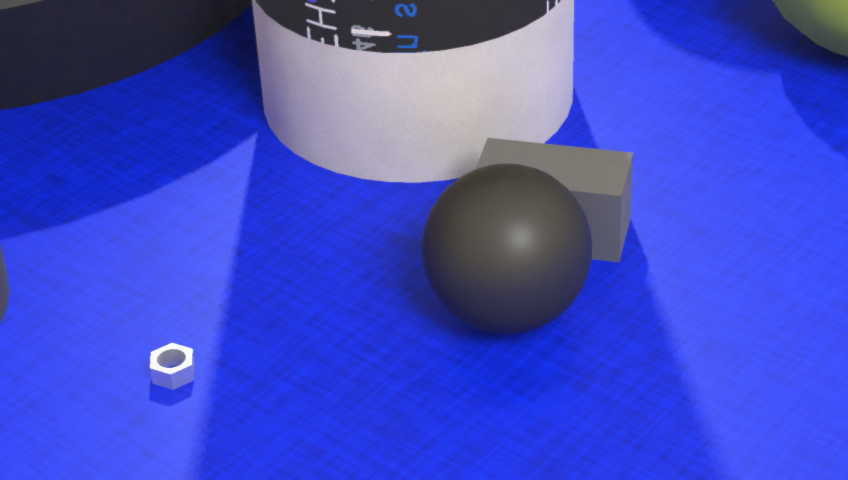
camera-to-point x=290, y=259 distance (meters) ... 0.455
the ball at pixel x=506, y=248 distance from viewpoint (meters) ... 0.402
point x=556, y=194 z-depth (meters) ... 0.411
the nut at pixel x=172, y=358 camera depth (meters) ... 0.423
point x=475, y=145 depth value (meters) ... 0.476
point x=207, y=154 distance to camera (meters) ... 0.494
point x=554, y=0 depth (meters) ... 0.470
range to point x=542, y=213 (meters) ... 0.405
